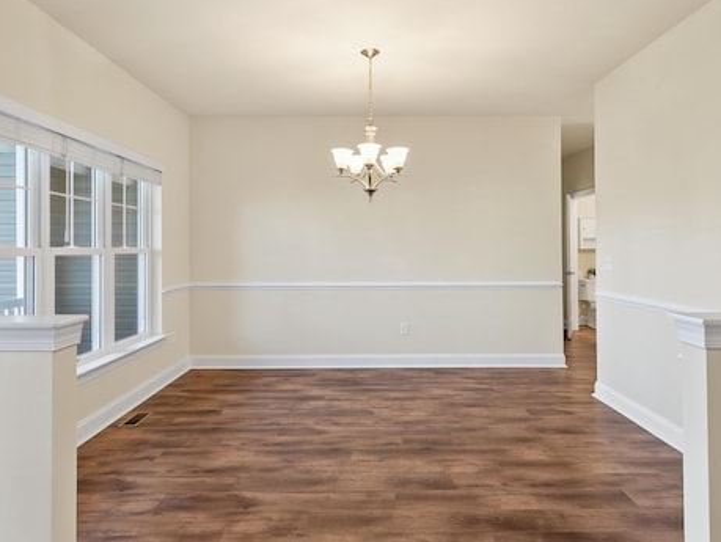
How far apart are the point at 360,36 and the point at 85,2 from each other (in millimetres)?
1587

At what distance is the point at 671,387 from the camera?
11.4 feet

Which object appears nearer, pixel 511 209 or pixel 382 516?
pixel 382 516

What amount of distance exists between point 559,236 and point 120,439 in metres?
4.44

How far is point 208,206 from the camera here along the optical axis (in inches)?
221

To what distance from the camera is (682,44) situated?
321cm

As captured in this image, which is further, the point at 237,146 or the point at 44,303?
the point at 237,146

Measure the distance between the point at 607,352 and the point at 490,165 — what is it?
2.21 meters

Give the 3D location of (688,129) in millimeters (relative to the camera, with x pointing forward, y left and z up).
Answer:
(3210, -2018, 873)

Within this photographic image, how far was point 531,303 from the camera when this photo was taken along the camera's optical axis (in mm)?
5619

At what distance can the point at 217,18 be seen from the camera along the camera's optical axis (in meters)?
3.05

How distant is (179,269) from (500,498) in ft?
12.5

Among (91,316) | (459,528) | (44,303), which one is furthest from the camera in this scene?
(91,316)

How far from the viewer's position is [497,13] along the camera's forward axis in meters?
3.02

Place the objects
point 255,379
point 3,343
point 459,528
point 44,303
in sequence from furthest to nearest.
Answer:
point 255,379
point 44,303
point 459,528
point 3,343

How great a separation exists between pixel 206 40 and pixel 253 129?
217 centimetres

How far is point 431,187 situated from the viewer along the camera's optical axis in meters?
5.56

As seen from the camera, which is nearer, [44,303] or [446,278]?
[44,303]

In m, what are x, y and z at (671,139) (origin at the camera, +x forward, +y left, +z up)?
(3.40, -2.02, 0.86)

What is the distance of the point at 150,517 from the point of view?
2.60m

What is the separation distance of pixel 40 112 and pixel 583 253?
8181mm

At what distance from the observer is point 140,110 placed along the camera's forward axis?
14.3ft

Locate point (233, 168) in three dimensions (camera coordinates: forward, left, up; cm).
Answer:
(557, 135, 109)
